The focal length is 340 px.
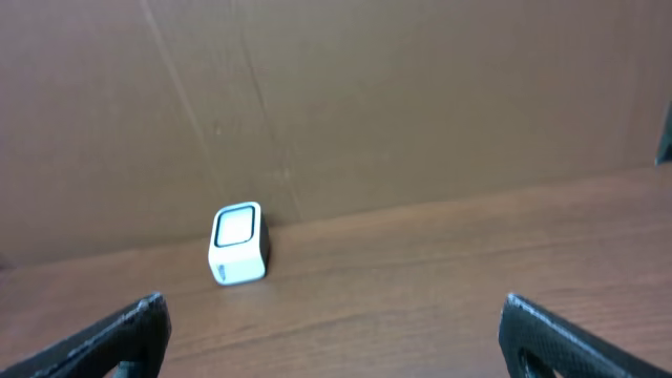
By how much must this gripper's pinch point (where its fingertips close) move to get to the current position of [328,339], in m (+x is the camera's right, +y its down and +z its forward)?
(-0.006, 0.165, 0.351)

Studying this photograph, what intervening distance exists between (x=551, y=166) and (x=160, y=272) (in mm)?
767

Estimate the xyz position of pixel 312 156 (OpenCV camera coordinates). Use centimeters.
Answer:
(-3.9, -5.7, 64.0)

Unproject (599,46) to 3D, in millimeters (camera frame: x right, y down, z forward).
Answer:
(406, -215, 515)

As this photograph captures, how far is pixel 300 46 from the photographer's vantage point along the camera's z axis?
54.5 centimetres

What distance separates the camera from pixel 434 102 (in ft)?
1.882

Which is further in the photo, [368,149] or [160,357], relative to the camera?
[368,149]

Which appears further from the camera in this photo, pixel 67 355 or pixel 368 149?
pixel 368 149

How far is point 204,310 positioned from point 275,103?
364mm

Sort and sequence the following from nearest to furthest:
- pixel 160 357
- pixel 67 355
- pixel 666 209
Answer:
pixel 67 355 < pixel 160 357 < pixel 666 209

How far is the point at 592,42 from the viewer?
0.512 metres

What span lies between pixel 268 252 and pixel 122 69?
1.347 feet

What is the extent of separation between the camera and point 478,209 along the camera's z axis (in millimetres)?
610

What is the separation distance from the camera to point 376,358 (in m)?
0.407

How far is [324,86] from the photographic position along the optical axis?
0.574 meters

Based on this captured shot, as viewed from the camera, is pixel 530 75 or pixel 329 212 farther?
pixel 329 212

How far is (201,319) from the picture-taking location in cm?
52.8

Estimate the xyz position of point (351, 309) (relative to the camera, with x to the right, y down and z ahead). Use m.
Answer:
(0.026, 0.172, 0.481)

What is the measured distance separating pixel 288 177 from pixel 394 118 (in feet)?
0.758

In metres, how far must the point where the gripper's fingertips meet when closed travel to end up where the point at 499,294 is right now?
0.427

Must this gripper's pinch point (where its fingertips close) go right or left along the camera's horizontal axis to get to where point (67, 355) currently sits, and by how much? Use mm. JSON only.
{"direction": "left", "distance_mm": 48}

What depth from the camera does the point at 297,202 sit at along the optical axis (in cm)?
69.2

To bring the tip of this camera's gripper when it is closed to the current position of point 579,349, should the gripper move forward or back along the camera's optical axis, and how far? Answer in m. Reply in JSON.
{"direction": "back", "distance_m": 0.030}

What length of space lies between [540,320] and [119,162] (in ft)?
2.529

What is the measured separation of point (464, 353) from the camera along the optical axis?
38.8 centimetres

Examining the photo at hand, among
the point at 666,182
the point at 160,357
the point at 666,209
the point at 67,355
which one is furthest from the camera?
the point at 666,182

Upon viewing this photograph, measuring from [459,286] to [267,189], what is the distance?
0.395 metres
